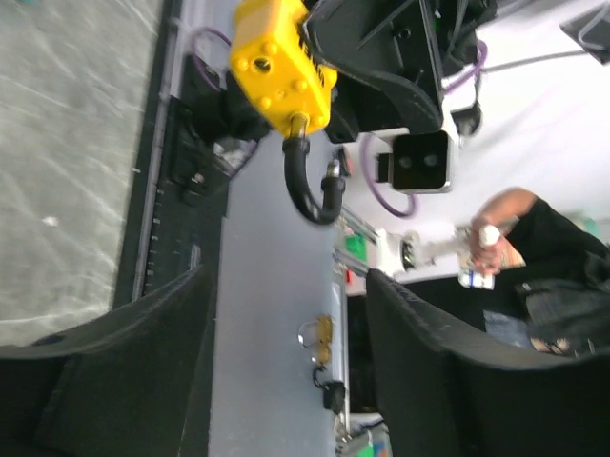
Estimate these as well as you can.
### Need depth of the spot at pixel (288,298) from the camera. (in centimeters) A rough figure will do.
68 centimeters

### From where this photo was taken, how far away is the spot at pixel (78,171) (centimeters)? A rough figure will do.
37 centimeters

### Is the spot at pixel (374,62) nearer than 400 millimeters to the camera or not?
Yes

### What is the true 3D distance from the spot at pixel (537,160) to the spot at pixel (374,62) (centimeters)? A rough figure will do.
165 centimeters

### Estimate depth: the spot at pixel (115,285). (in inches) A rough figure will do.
15 inches

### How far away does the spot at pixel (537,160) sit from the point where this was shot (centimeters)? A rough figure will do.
152 centimeters

